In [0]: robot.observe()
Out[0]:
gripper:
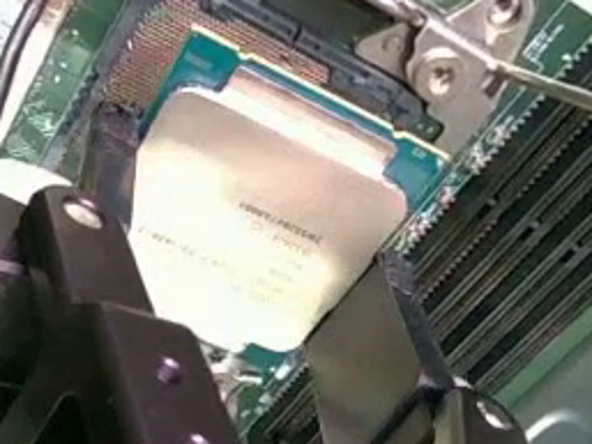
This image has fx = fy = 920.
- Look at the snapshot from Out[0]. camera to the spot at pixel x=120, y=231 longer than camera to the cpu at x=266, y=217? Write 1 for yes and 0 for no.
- 0
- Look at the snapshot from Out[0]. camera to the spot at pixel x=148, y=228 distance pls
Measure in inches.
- Looking through the camera, the spot at pixel x=148, y=228 is about 5.9 inches away.
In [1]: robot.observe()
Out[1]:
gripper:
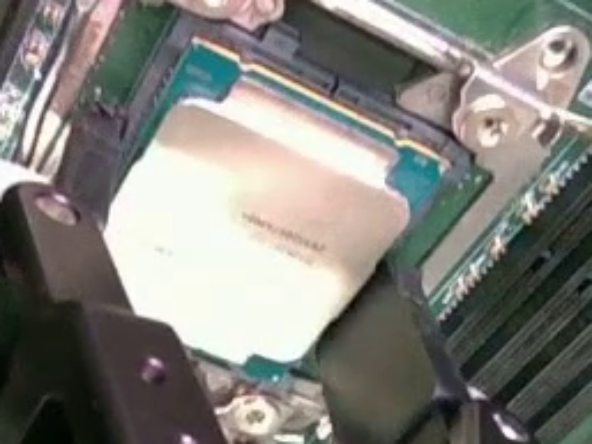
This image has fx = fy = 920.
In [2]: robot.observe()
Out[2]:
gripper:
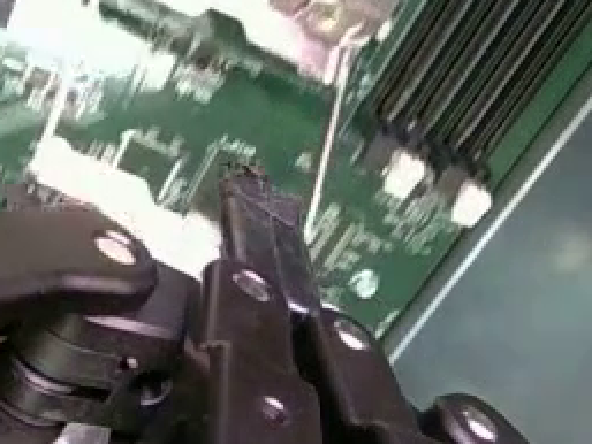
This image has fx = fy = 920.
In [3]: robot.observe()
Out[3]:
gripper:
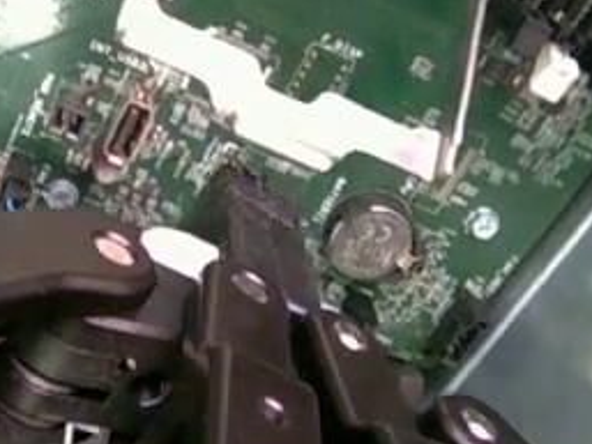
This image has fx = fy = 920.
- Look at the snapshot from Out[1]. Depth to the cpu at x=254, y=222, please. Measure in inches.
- The cpu at x=254, y=222 lies at roughly 5.7 inches from the camera.
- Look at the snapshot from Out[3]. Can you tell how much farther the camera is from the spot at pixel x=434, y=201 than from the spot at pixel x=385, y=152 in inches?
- The spot at pixel x=434, y=201 is more remote from the camera than the spot at pixel x=385, y=152 by 2.6 inches.
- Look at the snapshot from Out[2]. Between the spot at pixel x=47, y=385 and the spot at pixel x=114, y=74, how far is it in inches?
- Measured in 3D, the distance from the spot at pixel x=114, y=74 to the spot at pixel x=47, y=385 is 5.1 inches.
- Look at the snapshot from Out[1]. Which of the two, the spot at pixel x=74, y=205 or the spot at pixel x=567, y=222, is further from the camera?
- Of the spot at pixel x=74, y=205 and the spot at pixel x=567, y=222, the camera is farther from the spot at pixel x=567, y=222.
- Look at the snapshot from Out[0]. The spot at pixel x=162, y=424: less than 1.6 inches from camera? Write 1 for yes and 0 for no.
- 0
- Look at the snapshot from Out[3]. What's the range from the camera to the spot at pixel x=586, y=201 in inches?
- The z-distance from the camera to the spot at pixel x=586, y=201 is 8.9 inches.
